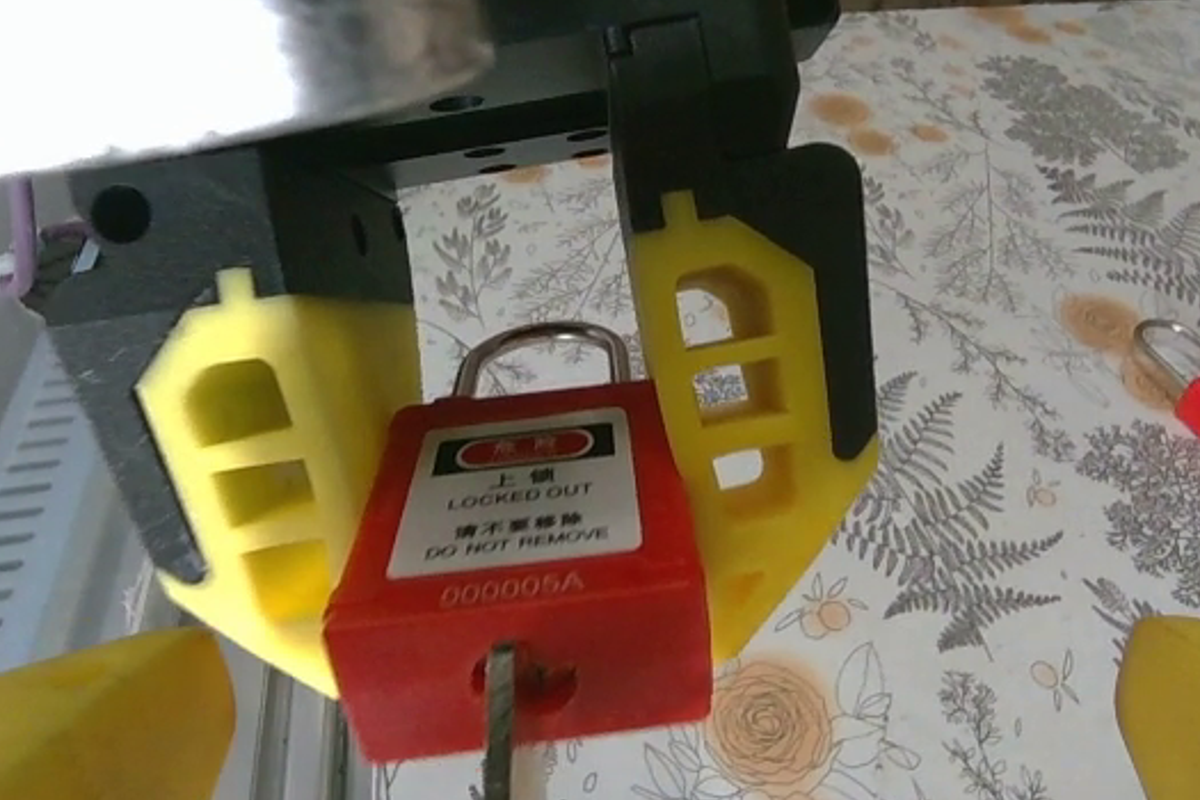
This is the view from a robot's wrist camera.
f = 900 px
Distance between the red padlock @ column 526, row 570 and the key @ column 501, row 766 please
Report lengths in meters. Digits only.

0.019

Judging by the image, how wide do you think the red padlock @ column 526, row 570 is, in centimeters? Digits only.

3.7

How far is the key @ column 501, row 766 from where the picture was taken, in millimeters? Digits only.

80

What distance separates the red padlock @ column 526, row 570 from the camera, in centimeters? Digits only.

9.1

